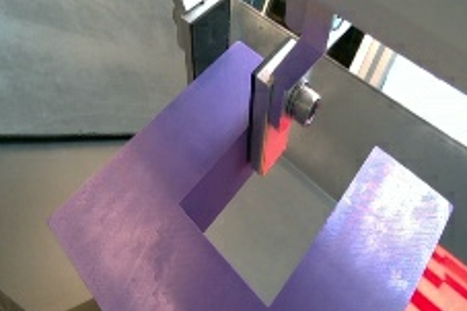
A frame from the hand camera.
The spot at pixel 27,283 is 0.0 cm above the table.
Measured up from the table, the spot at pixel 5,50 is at 4.5 cm.
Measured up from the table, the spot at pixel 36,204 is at 0.0 cm.
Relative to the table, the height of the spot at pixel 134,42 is 6.6 cm.
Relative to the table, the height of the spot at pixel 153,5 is 9.9 cm.
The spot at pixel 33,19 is 6.4 cm above the table.
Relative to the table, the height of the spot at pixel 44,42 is 5.3 cm.
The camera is 14.8 cm above the table.
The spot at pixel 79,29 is 6.5 cm above the table.
